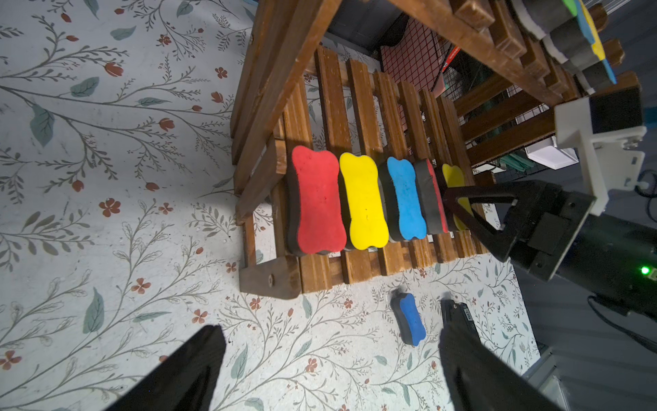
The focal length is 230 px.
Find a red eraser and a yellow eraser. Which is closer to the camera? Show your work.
Red eraser: at (318, 234), depth ≈ 14.8 cm
Yellow eraser: at (368, 228), depth ≈ 17.1 cm
Depths: 14.8 < 17.1
Answer: red eraser
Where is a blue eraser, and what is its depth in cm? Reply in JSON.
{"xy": [404, 309], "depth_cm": 35.5}
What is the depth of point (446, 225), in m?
0.219
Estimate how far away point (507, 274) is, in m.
0.592
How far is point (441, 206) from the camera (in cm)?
22.1
